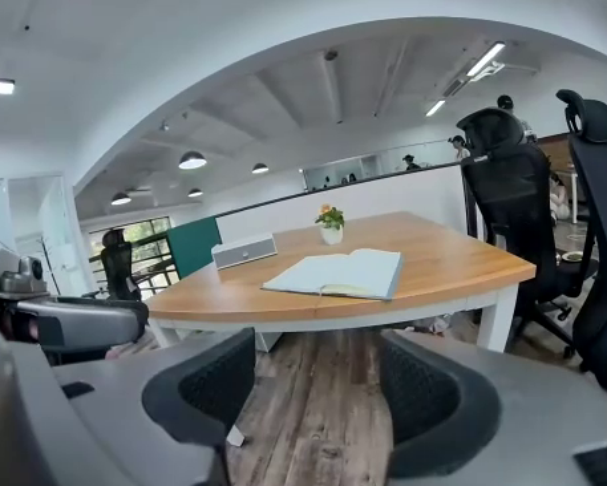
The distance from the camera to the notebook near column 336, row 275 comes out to 0.44 meters.
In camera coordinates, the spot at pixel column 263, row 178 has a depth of 6.12 meters.
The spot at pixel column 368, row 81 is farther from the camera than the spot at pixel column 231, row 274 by 3.04 meters.
